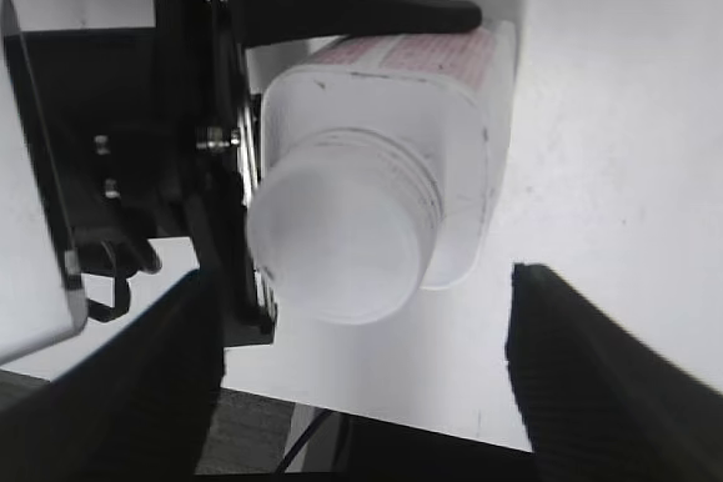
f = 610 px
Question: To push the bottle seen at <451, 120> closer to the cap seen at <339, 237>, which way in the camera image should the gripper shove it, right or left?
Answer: Left

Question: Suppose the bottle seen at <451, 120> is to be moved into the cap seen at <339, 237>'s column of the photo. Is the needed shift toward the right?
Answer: No

